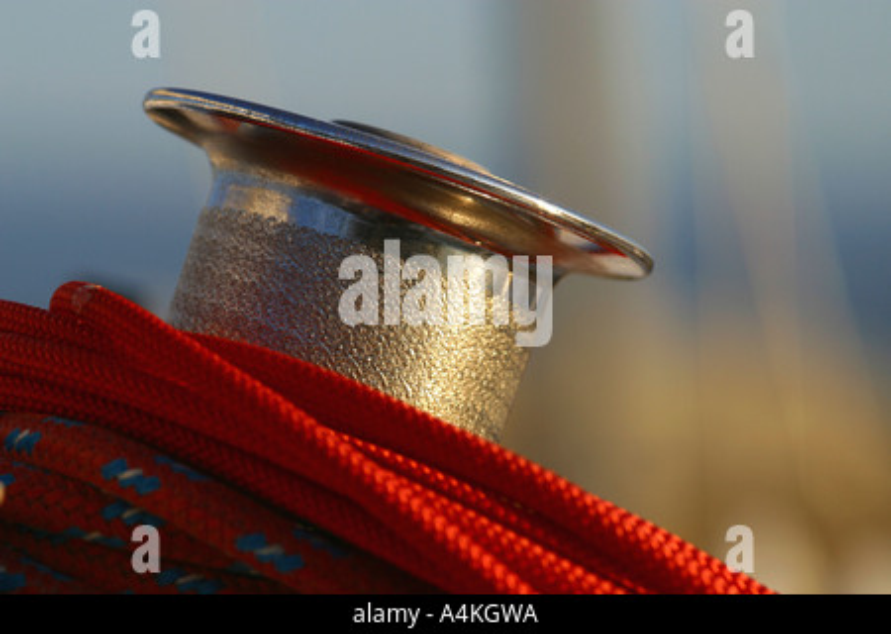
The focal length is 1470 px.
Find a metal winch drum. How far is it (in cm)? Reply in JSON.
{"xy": [383, 224], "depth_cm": 33.3}
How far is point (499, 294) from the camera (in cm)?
35.0
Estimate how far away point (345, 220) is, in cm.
33.4
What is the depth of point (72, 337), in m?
0.315
